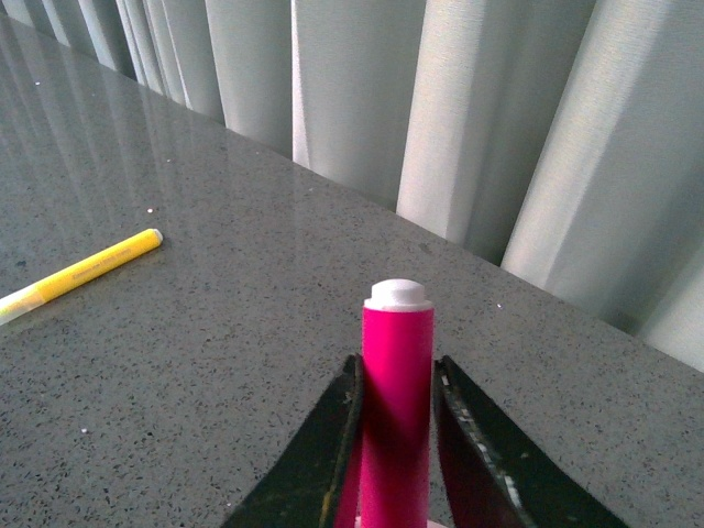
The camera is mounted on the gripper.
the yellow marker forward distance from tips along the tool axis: 166 mm.
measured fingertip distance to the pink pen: 18 mm.
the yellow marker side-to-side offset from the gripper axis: Left by 231 mm.
